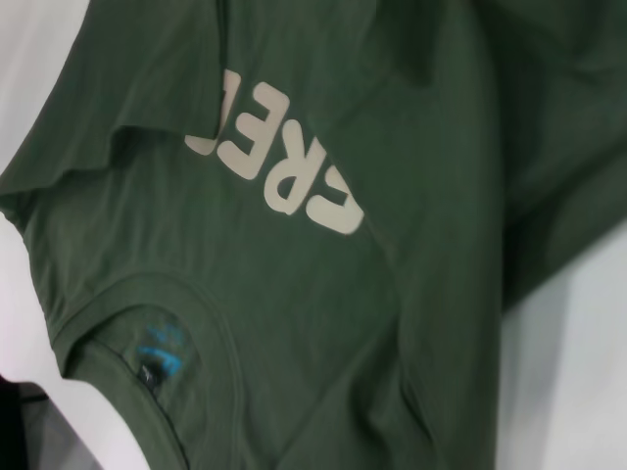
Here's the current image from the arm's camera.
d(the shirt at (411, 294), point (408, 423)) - 5.5 cm
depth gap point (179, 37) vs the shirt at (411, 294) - 13.7 cm
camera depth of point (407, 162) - 28.1 cm
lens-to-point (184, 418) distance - 33.8 cm
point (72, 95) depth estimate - 45.0 cm
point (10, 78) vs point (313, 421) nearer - point (313, 421)
